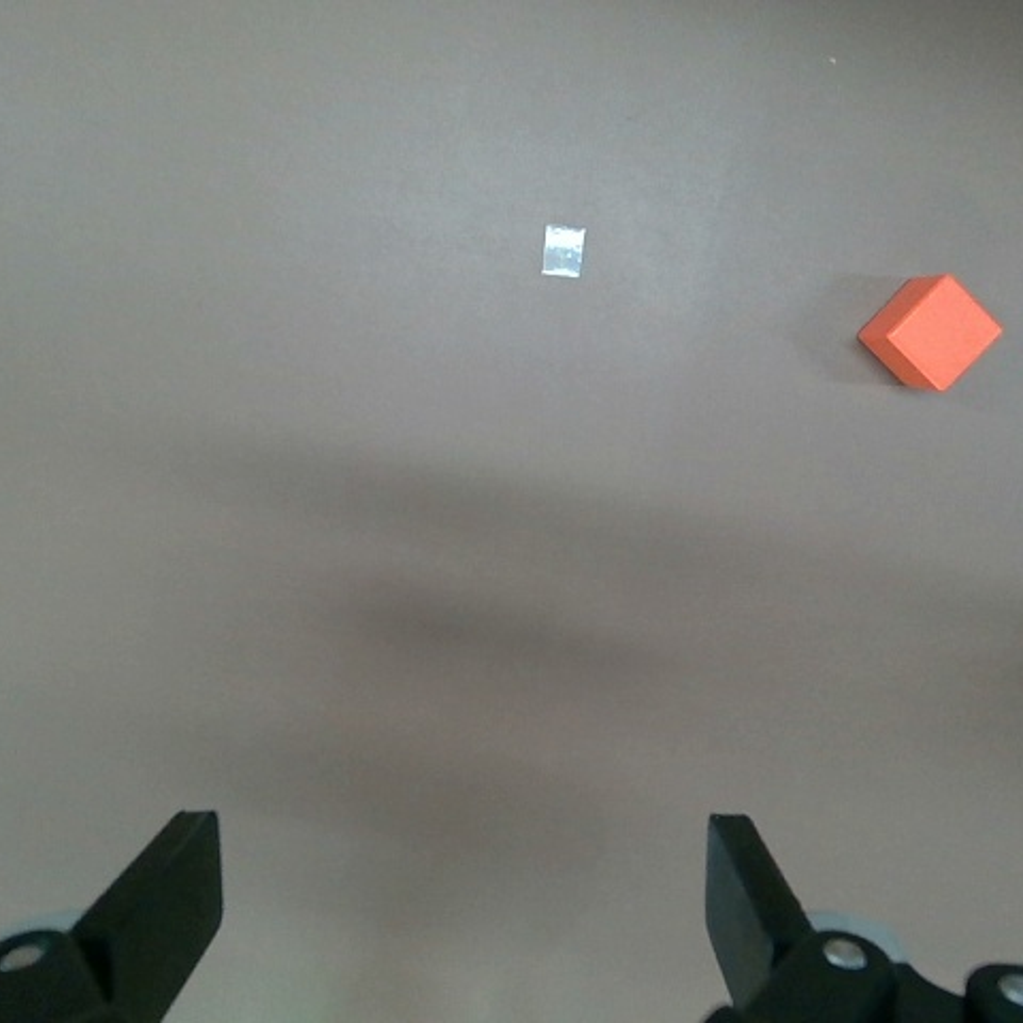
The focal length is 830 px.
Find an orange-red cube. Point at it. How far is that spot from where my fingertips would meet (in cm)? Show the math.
Where the fingertips would meet: pixel (466, 833), depth ≈ 16.4 cm
Orange-red cube: pixel (932, 333), depth ≈ 48.5 cm
Forward = object depth - fingertip depth = 48.5 - 16.4 = 32.1 cm
Right of the fingertips ≈ 25.5 cm
Down from the fingertips ≈ -17.3 cm
Distance = sqrt(forward^2 + right^2 + down^2) = sqrt(32.1^2 + 25.5^2 + (-17.3)^2) = 44.5 cm
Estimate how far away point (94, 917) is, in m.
0.11
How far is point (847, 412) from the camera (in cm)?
54.2
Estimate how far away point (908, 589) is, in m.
0.57
